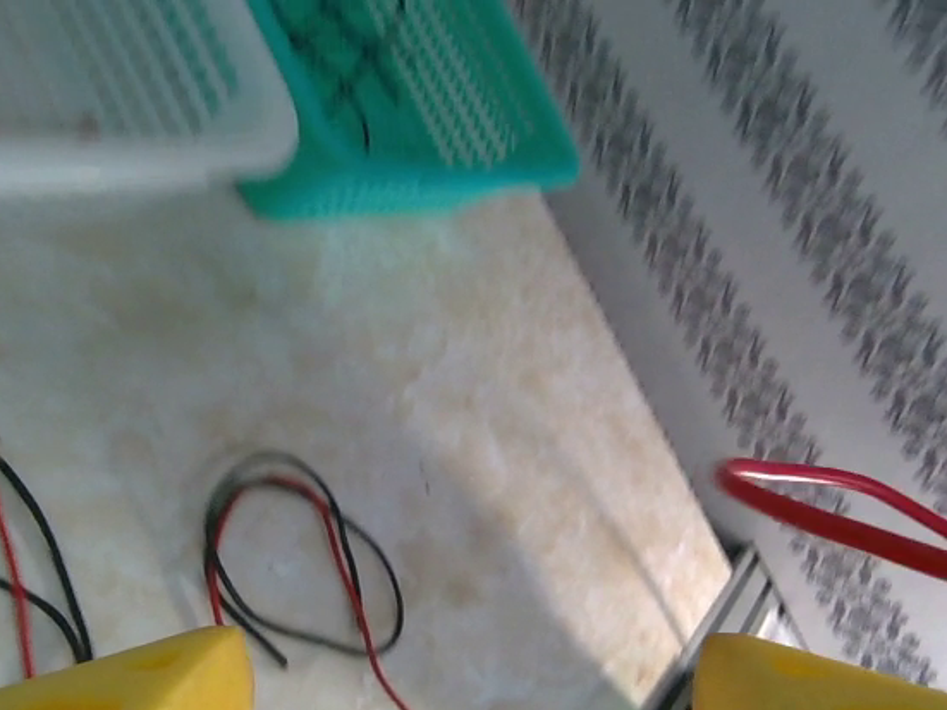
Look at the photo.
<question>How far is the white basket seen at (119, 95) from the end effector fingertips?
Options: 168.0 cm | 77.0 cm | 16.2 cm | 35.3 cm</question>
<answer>35.3 cm</answer>
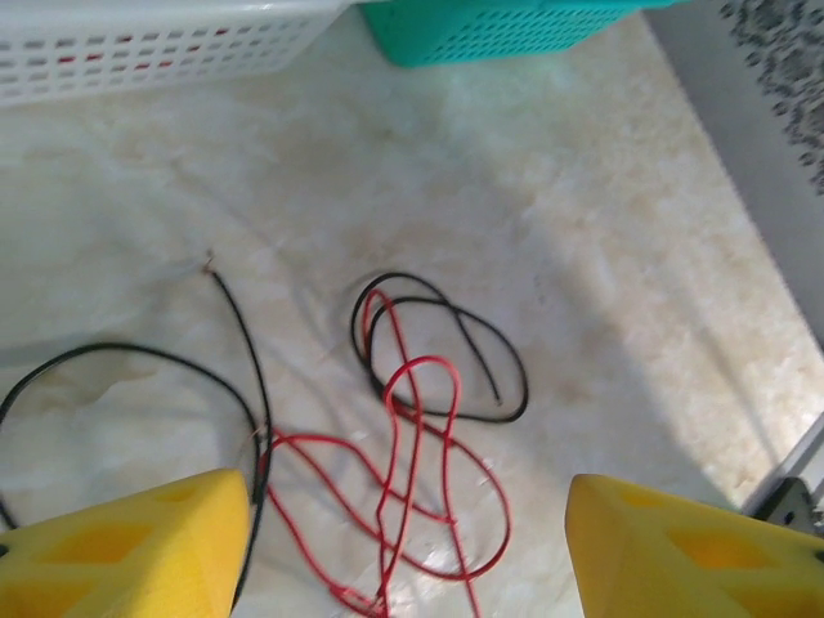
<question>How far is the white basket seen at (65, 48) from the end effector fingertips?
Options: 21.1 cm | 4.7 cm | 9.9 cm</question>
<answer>21.1 cm</answer>
